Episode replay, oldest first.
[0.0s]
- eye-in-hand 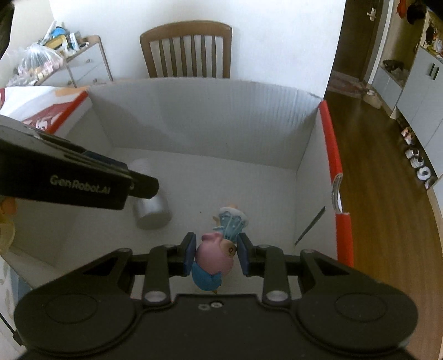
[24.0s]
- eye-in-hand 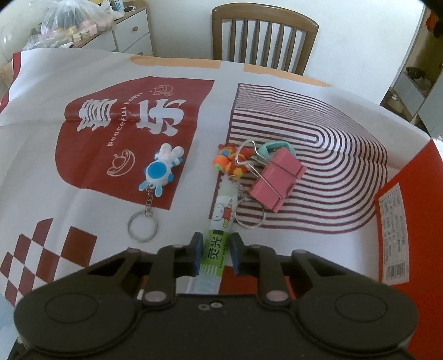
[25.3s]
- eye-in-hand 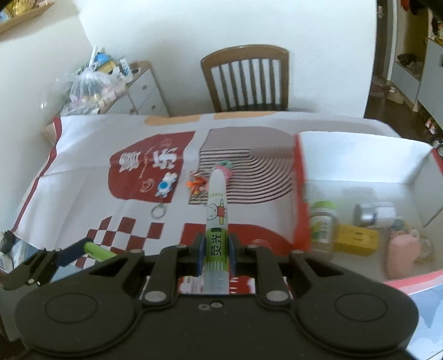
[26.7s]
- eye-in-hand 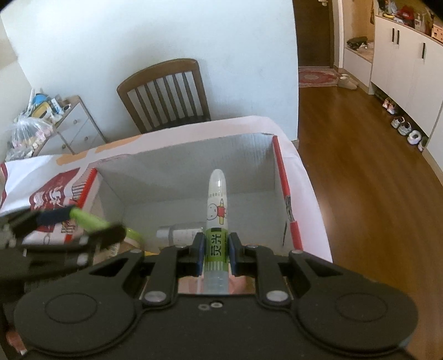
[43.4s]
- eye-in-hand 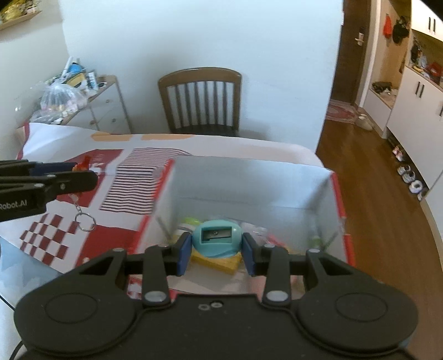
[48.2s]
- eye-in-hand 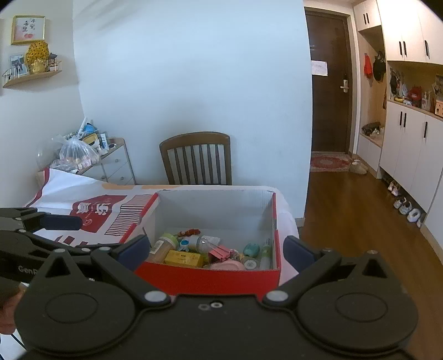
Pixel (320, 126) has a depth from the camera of 250 centimetres.
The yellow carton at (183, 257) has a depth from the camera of 39 centimetres.
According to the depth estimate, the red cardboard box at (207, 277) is 28 centimetres from the camera.
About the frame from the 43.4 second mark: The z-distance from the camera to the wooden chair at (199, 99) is 112 centimetres.
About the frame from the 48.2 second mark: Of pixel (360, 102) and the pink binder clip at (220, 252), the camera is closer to the pink binder clip at (220, 252).
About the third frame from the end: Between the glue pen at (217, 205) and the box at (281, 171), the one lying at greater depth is the box.
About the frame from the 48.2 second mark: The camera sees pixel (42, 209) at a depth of 68 centimetres.
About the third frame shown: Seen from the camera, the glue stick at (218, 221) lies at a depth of 14 centimetres.
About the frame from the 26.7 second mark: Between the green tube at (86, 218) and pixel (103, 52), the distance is 109 centimetres.
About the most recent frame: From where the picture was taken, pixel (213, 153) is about 132 centimetres away.
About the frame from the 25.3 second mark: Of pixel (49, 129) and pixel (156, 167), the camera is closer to pixel (156, 167).
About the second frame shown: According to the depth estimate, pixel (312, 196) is 19 centimetres from the camera.
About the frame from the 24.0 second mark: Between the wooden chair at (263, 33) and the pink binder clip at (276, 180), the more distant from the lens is the wooden chair.
